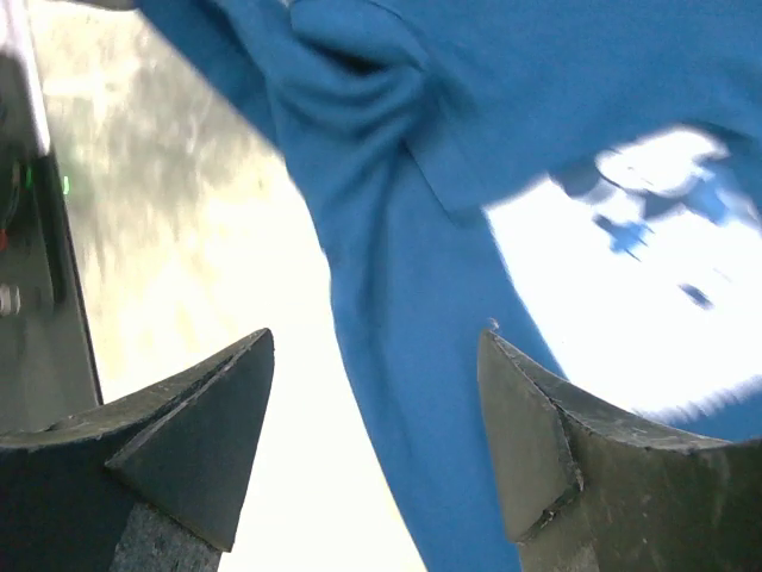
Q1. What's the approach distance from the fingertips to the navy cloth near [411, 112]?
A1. Around 14.4 cm

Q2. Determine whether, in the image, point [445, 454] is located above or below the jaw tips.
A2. Below

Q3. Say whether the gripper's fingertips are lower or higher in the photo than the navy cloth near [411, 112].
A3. Lower

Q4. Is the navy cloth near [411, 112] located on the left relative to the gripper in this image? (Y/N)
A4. N

